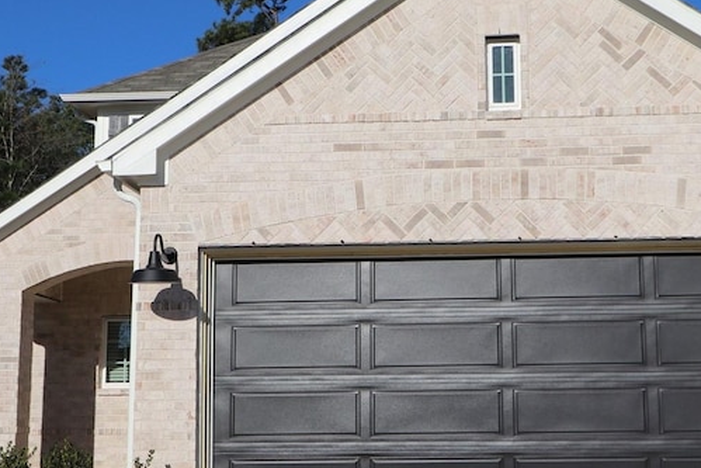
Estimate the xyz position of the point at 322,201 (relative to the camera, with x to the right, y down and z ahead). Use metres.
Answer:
(-0.27, -0.32, 12.12)

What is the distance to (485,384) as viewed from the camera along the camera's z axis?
11818 millimetres

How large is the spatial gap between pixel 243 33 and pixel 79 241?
89.1 ft

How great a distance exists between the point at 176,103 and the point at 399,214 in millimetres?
2502

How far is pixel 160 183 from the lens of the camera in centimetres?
1232

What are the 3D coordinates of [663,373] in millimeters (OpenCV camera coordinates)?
(2985, 1326, 11583)

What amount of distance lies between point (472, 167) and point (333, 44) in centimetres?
189

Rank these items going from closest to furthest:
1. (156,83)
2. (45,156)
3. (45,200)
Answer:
1. (45,200)
2. (156,83)
3. (45,156)

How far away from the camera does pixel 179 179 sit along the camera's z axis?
12.3 m

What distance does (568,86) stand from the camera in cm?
1193

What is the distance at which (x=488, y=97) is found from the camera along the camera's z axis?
12065 millimetres

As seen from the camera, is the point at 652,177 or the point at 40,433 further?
the point at 40,433

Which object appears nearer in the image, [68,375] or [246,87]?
[246,87]

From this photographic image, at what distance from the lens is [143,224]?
12338 mm

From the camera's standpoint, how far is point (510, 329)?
1186cm

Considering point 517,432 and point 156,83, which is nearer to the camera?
point 517,432

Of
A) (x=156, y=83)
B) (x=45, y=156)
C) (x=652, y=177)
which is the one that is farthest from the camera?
(x=45, y=156)

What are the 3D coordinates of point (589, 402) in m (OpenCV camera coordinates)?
(2.28, 1.61, 11.64)

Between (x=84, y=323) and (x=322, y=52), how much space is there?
258 inches

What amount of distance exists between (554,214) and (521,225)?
0.33m

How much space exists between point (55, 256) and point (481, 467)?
656 centimetres

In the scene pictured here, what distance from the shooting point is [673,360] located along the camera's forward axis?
1159 cm

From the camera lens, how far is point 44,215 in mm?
15753
